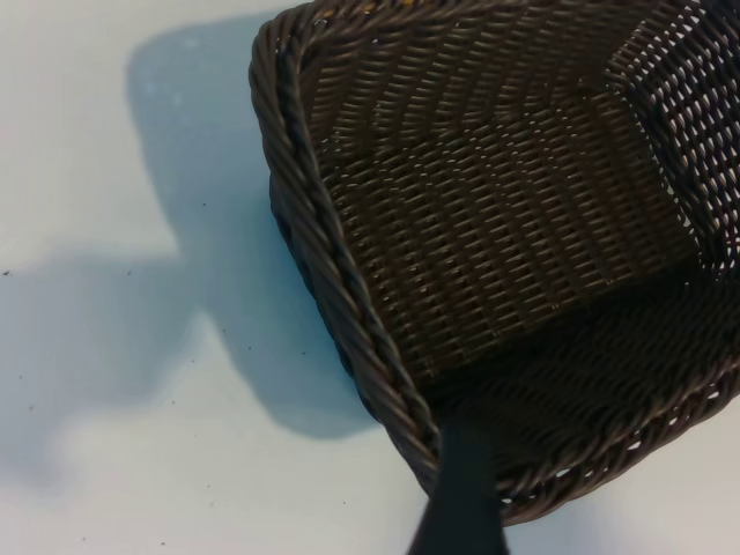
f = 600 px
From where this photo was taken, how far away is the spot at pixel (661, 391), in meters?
0.268 m

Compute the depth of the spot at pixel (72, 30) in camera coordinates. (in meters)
0.328 m

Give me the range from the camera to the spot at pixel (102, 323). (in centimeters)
30.0 cm

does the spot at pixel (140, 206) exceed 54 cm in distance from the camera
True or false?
false

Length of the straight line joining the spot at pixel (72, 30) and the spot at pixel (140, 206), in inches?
4.1 in

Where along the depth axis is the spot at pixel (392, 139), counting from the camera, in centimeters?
35.8 cm

